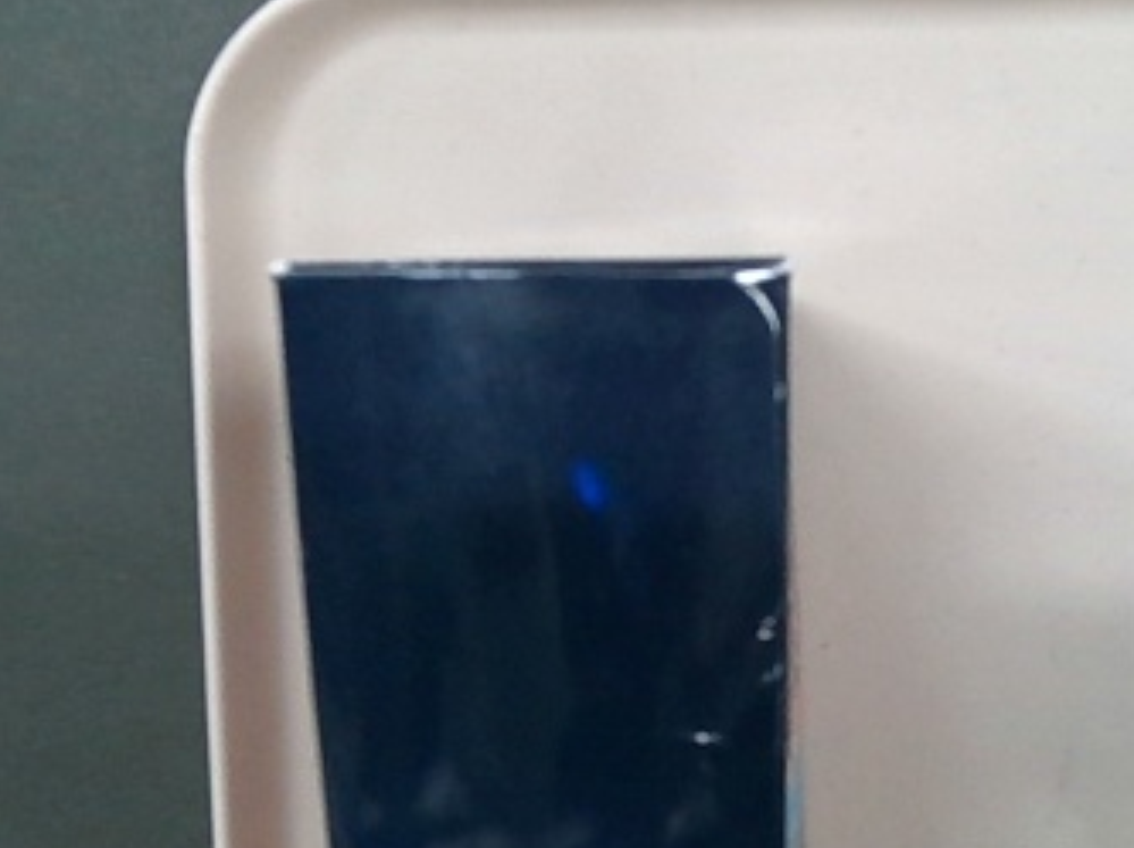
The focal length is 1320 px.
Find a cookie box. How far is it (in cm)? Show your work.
Position in the image: (539, 696)
Edge pixels: (321, 749), (784, 749)
Size in the image = 784 - 321 = 463 px
True size: about 6.0 cm
Depth = focal length * true size / size in the image = 1320 * 6.0 / 463 = 17.1 cm
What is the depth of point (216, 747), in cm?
21.5
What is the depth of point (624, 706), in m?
0.17
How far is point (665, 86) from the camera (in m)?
0.20
